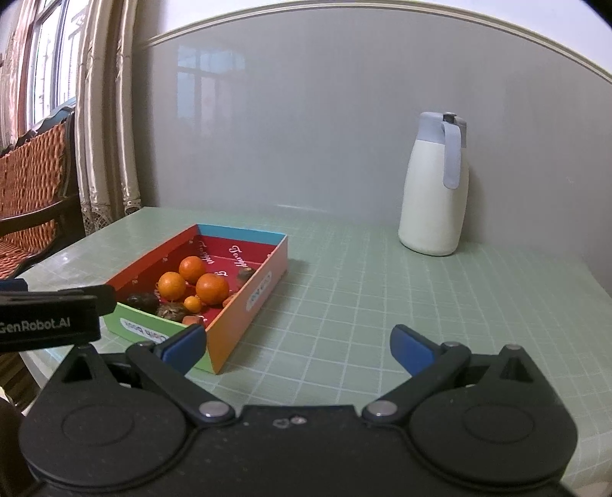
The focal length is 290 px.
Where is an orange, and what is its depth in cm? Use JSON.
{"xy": [211, 287], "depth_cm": 34.2}
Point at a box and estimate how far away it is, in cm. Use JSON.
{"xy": [226, 249], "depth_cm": 47.1}
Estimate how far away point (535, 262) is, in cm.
49.1
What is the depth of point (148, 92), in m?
0.67
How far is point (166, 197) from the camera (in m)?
0.80
